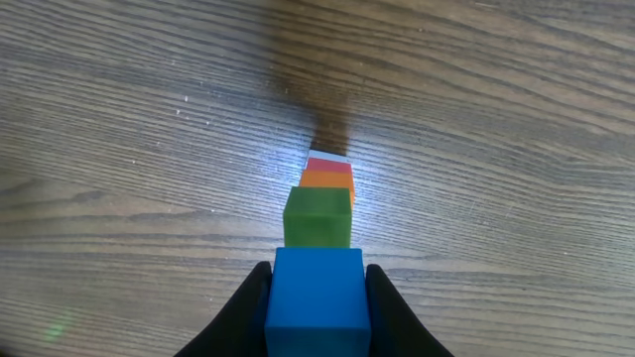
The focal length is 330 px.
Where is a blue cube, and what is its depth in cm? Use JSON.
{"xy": [318, 320], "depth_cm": 7.1}
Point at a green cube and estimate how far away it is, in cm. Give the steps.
Pixel: (318, 212)
Edge pixels: (283, 216), (351, 218)
Size in pixels = √((351 − 283)² + (218 − 216)²) = 68 px
Real size ≈ 2.6 cm
Distance from the camera = focal length × real size / size in pixels = 330 × 2.6 / 68 = 12.6 cm
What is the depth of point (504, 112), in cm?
20.3
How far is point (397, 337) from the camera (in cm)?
6.1
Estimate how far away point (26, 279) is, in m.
0.270
